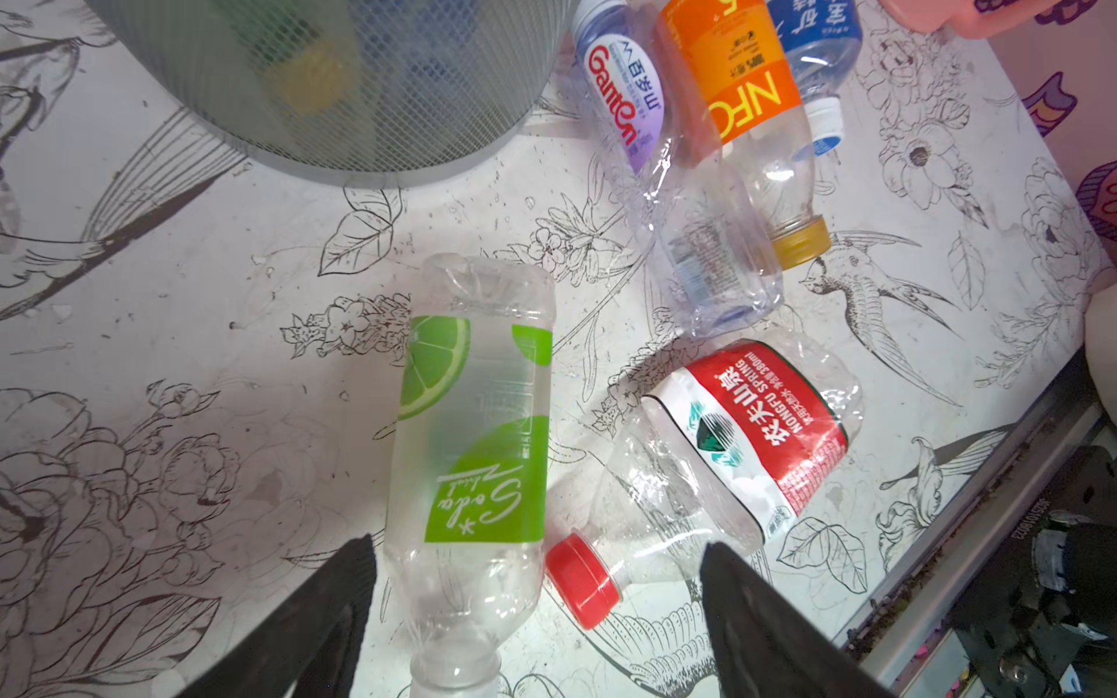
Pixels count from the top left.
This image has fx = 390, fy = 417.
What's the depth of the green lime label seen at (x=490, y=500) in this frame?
About 0.134 m
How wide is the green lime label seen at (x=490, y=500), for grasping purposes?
About 0.038 m
